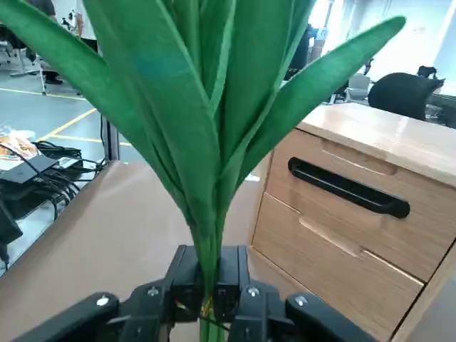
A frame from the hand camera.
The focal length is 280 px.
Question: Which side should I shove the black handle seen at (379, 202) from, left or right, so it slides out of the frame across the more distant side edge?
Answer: right

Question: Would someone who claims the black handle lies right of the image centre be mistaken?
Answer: no

